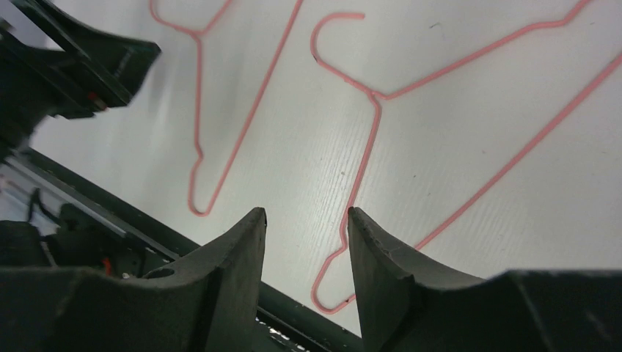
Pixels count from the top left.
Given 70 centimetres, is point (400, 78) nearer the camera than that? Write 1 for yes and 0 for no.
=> 1
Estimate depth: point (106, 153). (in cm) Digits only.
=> 47.0
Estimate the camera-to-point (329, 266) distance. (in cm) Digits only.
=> 33.0
